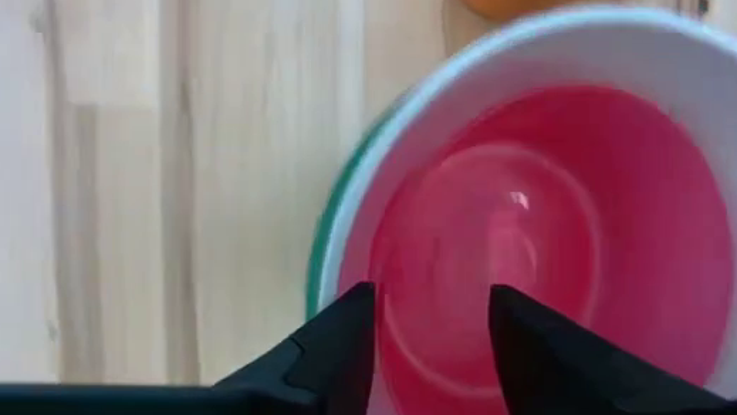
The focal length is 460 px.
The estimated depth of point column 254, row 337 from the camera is 20.8 centimeters.
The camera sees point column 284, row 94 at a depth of 20.8 centimeters.
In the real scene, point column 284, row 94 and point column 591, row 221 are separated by 14.0 centimeters, point to point.
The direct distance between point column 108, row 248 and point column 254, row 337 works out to 7.3 centimeters.
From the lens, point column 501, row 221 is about 17.9 centimeters away.
